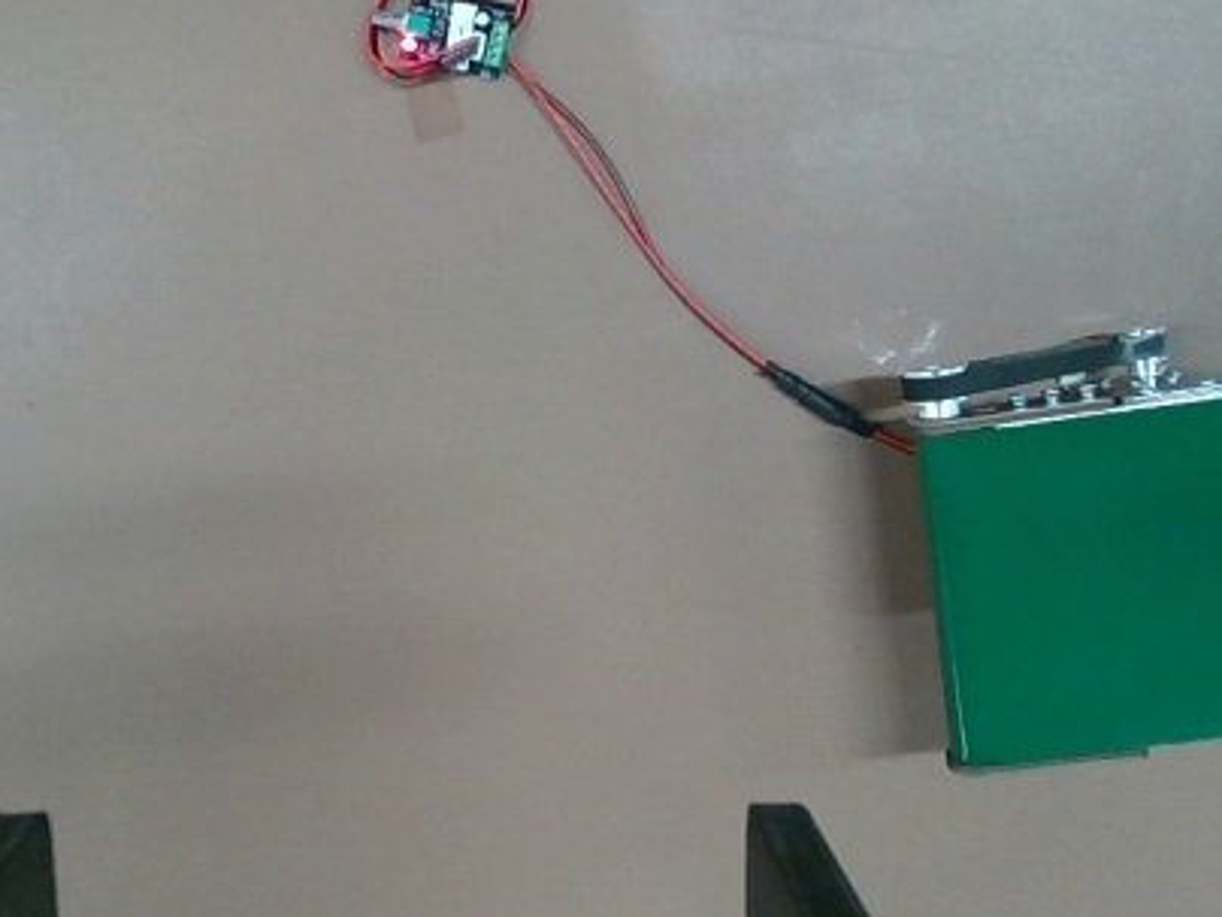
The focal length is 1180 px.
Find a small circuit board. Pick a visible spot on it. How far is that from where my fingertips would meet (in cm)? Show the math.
Where the fingertips would meet: at (407, 835), depth ≈ 16.4 cm
Small circuit board: at (461, 28), depth ≈ 54.5 cm
Forward = object depth - fingertip depth = 54.5 - 16.4 = 38.1 cm
Right of the fingertips ≈ 0.1 cm
Down from the fingertips ≈ -23.1 cm
Total distance = √(forward² + right² + down²) = √(38.1² + 0.1² + (-23.1)²) = 44.6 cm
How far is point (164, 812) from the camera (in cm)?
61.2
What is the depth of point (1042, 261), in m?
0.549
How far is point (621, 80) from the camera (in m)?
0.553
